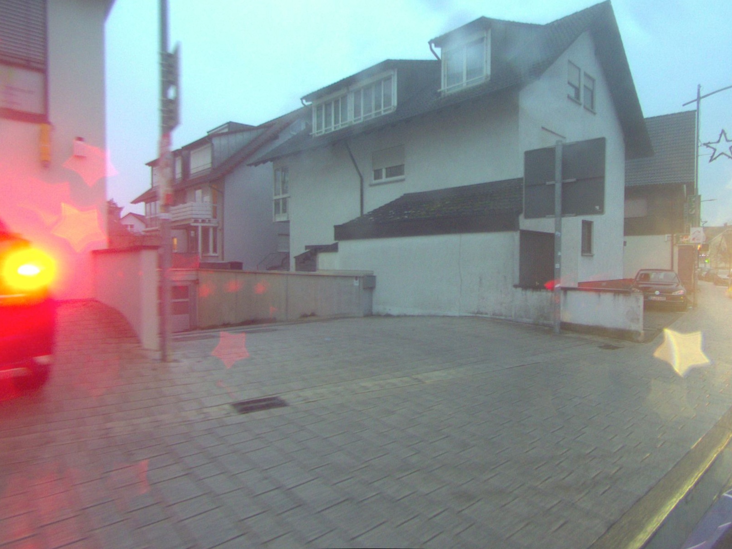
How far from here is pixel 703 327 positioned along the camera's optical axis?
11.2 m

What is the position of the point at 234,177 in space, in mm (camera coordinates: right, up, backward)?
(-8043, 5685, -27688)

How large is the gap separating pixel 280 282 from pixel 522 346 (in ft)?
36.5

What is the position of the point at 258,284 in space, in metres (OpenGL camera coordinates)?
(-4.36, -0.38, -18.47)

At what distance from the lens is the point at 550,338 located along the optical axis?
28.3ft

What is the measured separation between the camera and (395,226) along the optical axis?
13.4 m

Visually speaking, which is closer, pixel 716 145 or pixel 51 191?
pixel 51 191

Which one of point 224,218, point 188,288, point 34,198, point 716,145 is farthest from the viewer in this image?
point 224,218

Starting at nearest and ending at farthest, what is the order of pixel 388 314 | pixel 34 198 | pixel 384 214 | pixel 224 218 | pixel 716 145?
1. pixel 34 198
2. pixel 388 314
3. pixel 384 214
4. pixel 716 145
5. pixel 224 218

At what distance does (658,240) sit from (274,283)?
23145mm

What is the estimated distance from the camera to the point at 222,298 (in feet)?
68.2

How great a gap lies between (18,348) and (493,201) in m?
10.6

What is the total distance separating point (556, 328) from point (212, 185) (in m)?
23.5

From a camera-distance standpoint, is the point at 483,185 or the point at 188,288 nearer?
the point at 483,185

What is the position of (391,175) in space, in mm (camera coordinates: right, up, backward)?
(1015, 3846, -18243)

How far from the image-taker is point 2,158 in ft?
27.9

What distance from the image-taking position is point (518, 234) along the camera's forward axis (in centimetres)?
1090

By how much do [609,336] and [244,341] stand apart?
286 inches

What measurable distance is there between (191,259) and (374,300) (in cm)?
1350

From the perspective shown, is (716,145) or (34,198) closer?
(34,198)

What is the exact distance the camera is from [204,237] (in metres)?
29.2

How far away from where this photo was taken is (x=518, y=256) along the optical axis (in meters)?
10.9

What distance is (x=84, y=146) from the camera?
9.23 meters
